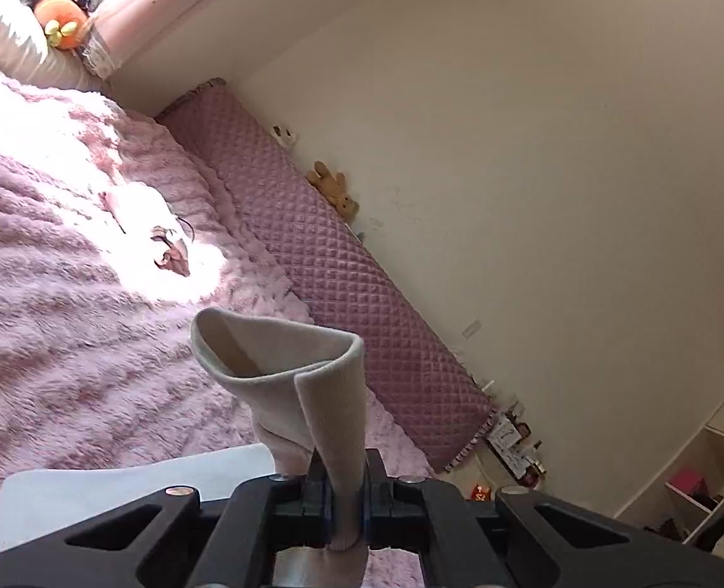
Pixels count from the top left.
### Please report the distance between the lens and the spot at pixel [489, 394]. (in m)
Approx. 2.27 metres

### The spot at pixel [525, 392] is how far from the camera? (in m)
Approx. 2.33 metres

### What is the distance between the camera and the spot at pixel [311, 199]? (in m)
Approx. 2.05 metres

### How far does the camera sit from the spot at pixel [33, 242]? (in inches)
Approx. 23 inches

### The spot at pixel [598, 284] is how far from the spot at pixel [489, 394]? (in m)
Approx. 0.84 metres

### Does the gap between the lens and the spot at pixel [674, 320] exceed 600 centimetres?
No

